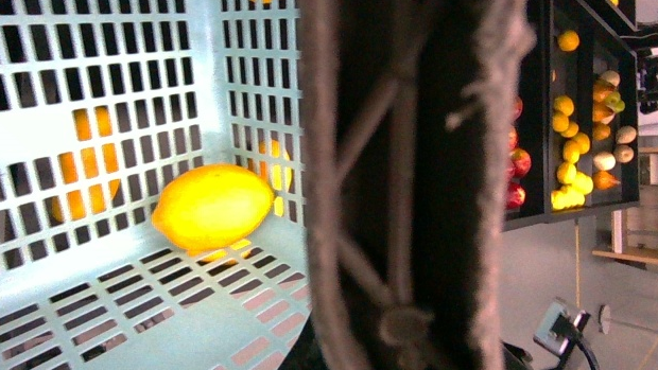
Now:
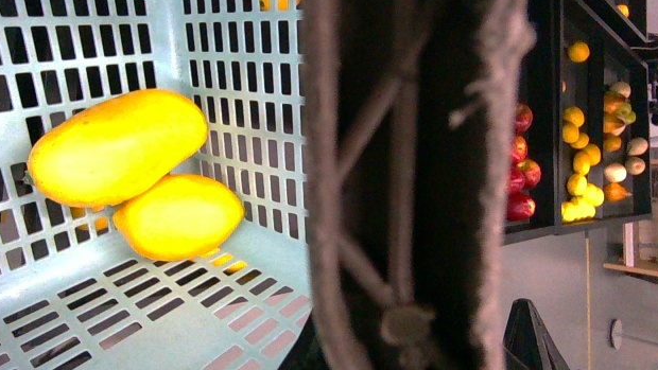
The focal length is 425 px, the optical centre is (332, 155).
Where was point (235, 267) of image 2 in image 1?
moved
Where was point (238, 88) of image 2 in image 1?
moved
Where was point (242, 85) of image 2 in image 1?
moved
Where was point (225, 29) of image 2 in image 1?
moved
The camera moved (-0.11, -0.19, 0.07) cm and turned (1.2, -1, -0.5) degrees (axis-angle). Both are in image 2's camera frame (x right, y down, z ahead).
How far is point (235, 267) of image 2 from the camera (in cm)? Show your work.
Same point in image 1: it moved, so can't triangulate
Depth by eye ≈ 31.0 cm
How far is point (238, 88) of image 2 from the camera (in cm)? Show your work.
Same point in image 1: it moved, so can't triangulate
Depth by eye ≈ 30.0 cm
